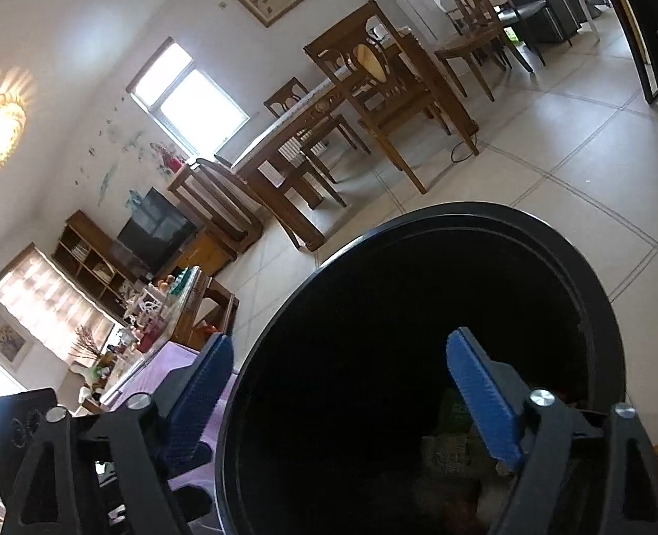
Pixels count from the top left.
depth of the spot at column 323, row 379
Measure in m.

0.28

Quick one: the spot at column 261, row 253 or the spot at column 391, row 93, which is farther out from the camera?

spot at column 261, row 253

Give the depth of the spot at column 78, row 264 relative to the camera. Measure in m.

3.46

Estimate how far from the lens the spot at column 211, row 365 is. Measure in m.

0.10

